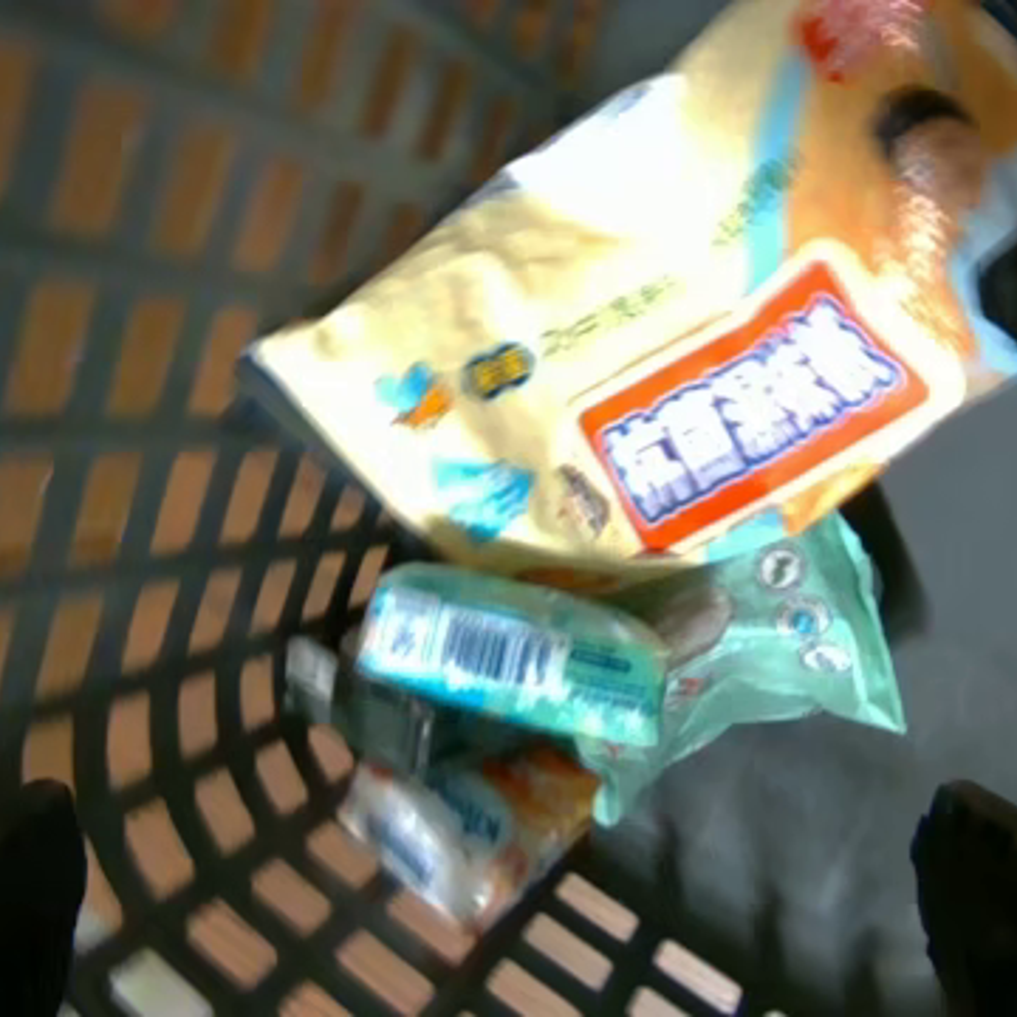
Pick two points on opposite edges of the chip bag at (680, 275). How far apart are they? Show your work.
Real size ~ 11.7 cm
Edge pixels: (579, 125), (836, 504)
Size in pixels = sqrt((836 - 579)**2 + (504 - 125)**2) = 458 px
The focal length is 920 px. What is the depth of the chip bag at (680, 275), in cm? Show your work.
Distance from the camera = focal length * real size / size in pixels = 920 * 11.7 / 458 = 23.5 cm
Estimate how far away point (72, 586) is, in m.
0.21
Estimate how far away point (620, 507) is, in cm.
24.4
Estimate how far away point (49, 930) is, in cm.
8.9
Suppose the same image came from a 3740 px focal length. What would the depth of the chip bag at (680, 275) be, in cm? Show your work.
Distance from the camera = focal length * real size / size in pixels = 3740 * 11.7 / 458 = 95.5 cm
